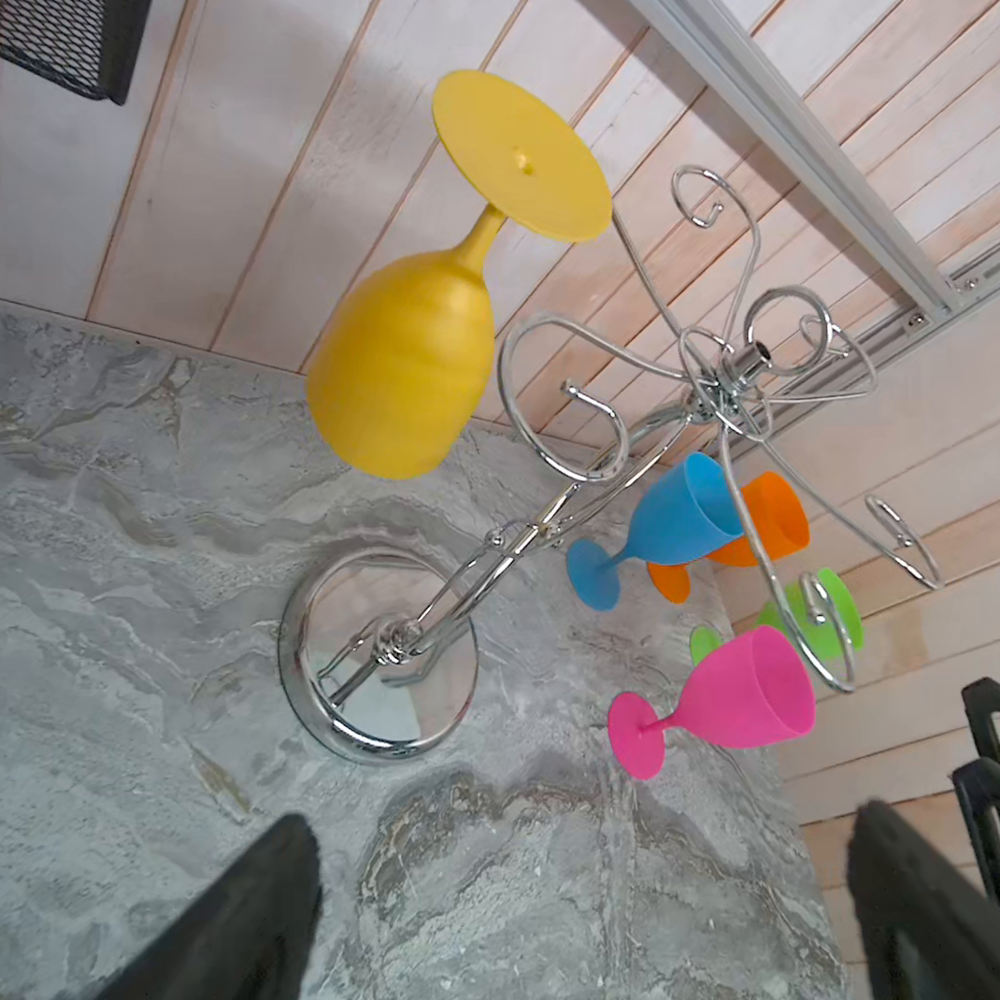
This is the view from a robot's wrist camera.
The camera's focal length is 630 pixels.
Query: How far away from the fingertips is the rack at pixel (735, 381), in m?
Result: 0.204
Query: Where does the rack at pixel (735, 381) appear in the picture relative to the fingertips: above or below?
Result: above
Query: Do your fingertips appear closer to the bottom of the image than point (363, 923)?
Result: no
